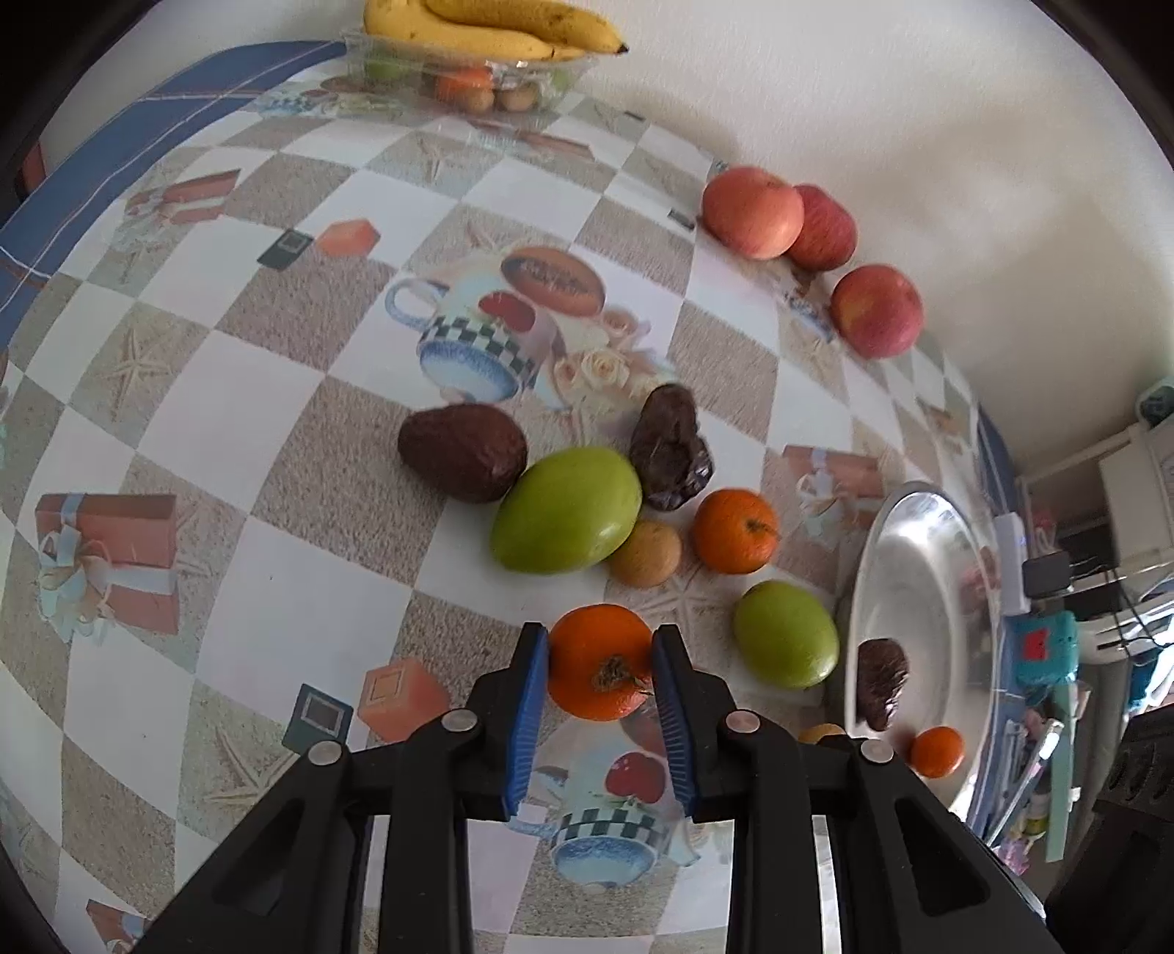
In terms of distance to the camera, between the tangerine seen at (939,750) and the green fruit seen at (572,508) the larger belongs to the tangerine.
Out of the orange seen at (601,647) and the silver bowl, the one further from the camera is the silver bowl.
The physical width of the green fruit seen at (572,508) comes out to 52 mm.
